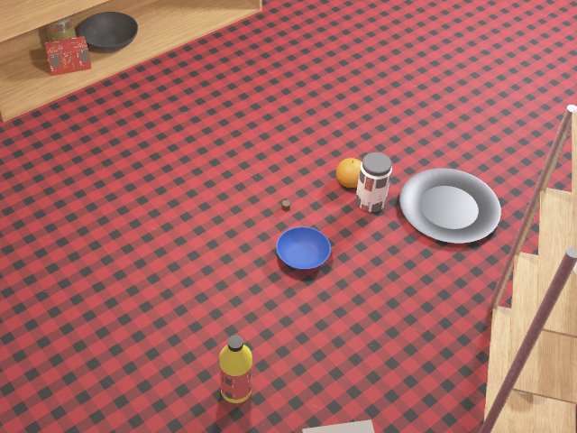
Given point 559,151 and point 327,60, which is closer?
point 559,151

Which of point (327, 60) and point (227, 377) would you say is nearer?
point (227, 377)

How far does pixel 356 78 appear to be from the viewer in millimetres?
2372

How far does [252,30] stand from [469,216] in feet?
3.130

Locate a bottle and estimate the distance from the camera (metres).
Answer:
(235, 370), 1.552 metres

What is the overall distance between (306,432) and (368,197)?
0.641 m

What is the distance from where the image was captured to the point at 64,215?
1968mm

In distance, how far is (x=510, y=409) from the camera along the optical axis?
65.23 inches

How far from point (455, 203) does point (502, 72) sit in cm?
59.3

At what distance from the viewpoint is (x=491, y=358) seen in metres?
1.738

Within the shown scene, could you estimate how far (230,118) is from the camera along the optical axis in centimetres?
222.9

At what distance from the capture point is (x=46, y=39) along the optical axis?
238.9 centimetres

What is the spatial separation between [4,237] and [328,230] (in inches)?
30.83

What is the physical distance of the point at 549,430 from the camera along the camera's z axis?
5.345ft

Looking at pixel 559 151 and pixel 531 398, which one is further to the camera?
pixel 531 398

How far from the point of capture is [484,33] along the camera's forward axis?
2547 millimetres

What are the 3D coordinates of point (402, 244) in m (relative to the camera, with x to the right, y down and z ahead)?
(0.279, 0.070, 1.950)

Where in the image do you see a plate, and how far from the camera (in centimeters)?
[450,205], 203.9 centimeters

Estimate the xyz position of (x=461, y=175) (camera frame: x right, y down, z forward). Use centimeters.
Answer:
(45.5, -10.8, 209.9)
